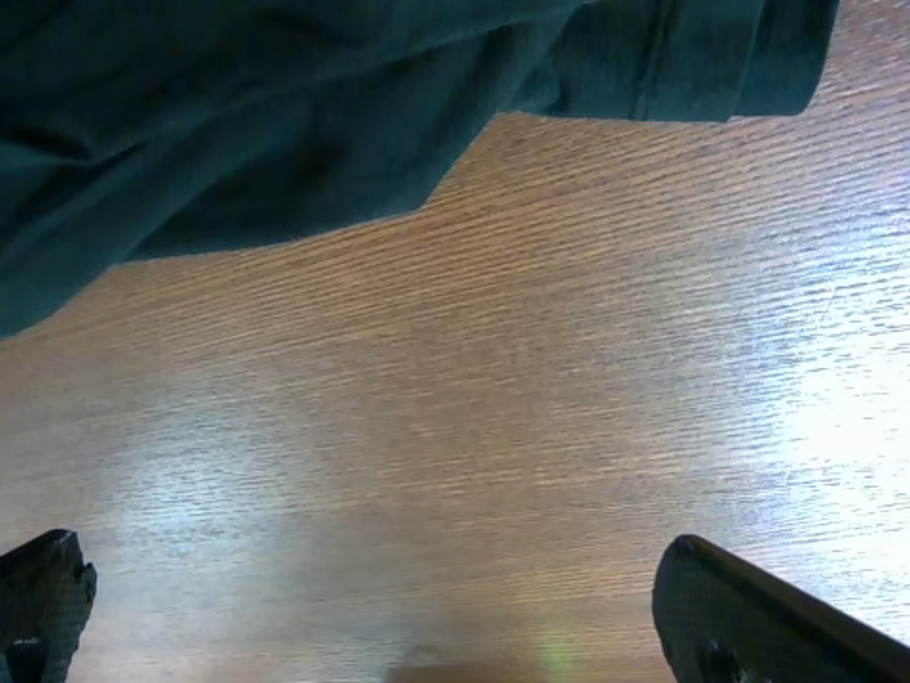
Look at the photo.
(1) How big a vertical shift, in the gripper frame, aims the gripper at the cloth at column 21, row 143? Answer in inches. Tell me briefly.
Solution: Around 1.8 in up, I think.
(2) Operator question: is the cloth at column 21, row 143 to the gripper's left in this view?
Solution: yes
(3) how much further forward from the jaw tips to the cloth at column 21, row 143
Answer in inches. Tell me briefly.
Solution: 5.9 in or so.
